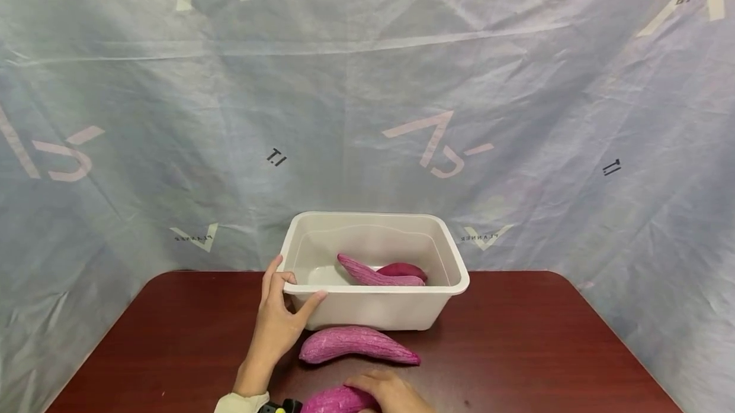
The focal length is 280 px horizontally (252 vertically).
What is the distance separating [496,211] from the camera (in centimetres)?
60.5

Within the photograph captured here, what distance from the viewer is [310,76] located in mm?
395

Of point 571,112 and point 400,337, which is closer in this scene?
point 571,112

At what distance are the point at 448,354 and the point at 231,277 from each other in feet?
1.662

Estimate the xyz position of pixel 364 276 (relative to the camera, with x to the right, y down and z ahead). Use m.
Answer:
(-0.006, 0.169, 0.608)

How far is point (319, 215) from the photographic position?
1.930 ft

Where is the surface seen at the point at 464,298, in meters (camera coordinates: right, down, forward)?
(0.224, 0.236, 0.643)

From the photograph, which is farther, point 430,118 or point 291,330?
point 430,118

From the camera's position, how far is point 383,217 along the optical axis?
599 millimetres

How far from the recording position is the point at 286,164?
523 mm

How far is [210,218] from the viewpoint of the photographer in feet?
1.824

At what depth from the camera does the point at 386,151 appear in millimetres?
491

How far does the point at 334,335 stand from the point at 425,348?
7.07 inches

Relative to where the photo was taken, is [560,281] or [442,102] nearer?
[442,102]

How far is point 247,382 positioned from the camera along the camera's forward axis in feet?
1.147

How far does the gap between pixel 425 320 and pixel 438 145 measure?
365 millimetres

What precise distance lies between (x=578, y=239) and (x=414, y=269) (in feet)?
1.260

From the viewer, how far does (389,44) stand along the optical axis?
1.196 ft

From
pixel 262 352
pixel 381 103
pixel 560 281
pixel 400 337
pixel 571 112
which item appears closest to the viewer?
pixel 262 352

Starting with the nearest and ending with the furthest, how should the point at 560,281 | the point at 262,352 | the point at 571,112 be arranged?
the point at 262,352
the point at 571,112
the point at 560,281

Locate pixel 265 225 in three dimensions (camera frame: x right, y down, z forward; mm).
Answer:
(-216, 45, 597)

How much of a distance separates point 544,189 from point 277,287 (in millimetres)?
543

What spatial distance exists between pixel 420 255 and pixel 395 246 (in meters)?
0.068
